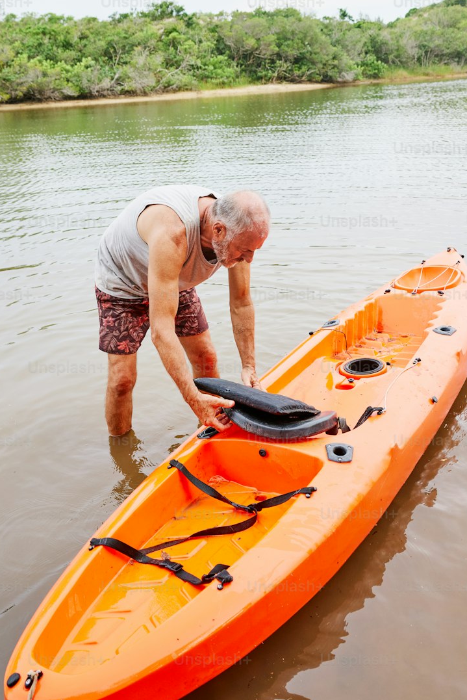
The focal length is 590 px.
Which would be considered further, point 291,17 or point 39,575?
point 291,17

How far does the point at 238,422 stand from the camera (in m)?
3.32

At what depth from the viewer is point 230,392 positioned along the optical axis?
3321 millimetres

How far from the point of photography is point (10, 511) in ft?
12.3

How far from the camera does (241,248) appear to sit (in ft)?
9.63

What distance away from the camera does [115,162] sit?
1565 centimetres

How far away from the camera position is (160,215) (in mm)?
3001

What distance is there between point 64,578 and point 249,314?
1.83 m

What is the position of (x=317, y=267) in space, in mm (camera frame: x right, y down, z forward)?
(1093, -1072, 7507)

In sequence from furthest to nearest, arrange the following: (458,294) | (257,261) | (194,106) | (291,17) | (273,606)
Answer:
(291,17)
(194,106)
(257,261)
(458,294)
(273,606)

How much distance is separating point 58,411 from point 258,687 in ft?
9.41

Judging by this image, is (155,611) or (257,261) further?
(257,261)

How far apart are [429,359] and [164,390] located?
2186 millimetres

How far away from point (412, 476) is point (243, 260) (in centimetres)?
180

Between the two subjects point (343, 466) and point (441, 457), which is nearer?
point (343, 466)

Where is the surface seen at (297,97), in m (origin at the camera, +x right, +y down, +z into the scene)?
(4.16, -16.33, 37.01)

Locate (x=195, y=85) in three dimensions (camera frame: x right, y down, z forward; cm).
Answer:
(-280, -1967, 4262)

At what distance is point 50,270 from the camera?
8053 mm

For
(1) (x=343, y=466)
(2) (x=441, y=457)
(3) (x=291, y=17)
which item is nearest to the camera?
(1) (x=343, y=466)

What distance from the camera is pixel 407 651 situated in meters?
2.71

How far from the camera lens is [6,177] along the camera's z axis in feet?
47.1

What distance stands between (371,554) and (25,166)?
15092mm

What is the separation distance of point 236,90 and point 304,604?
46244 mm
